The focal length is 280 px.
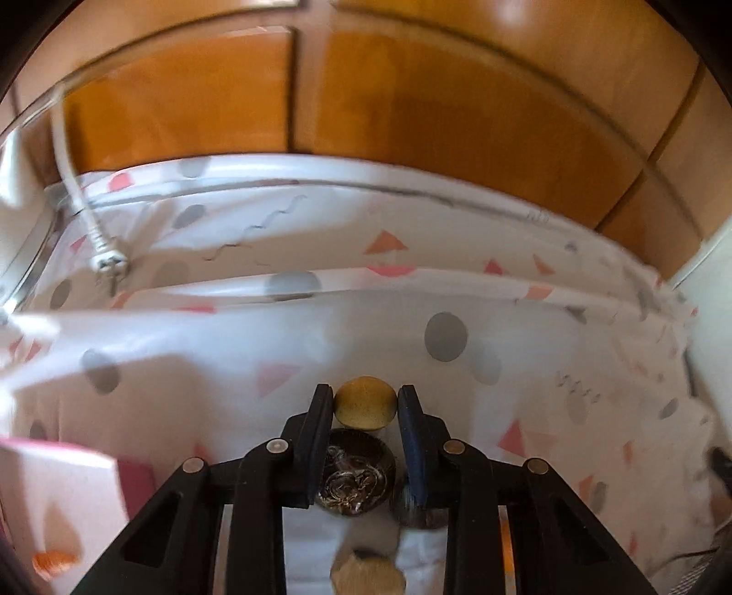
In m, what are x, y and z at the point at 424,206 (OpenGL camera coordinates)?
(0.050, 0.093, -0.216)

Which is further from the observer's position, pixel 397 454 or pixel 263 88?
pixel 263 88

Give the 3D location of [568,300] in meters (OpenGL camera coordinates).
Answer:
(0.168, 0.015, -0.186)

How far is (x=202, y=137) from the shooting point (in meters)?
0.182

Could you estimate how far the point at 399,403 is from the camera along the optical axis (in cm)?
11.7

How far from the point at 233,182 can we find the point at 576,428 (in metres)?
0.346

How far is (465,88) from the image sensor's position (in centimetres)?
15.8

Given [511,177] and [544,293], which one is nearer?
[544,293]

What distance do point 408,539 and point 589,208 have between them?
1.261ft

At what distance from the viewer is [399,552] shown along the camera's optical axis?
0.365 feet

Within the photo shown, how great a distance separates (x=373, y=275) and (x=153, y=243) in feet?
0.586

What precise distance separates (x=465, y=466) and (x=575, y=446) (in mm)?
173

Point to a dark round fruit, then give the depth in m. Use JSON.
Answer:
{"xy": [355, 476], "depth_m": 0.107}

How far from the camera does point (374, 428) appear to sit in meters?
0.121

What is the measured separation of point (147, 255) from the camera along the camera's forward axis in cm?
16.7

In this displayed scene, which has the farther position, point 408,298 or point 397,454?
point 408,298

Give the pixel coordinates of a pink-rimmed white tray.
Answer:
(60, 499)

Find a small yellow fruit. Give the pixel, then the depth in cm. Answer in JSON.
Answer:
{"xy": [365, 403], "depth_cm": 12.0}

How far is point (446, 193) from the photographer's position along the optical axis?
228mm

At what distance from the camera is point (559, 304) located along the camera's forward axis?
0.610 feet

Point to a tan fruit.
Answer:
(366, 577)
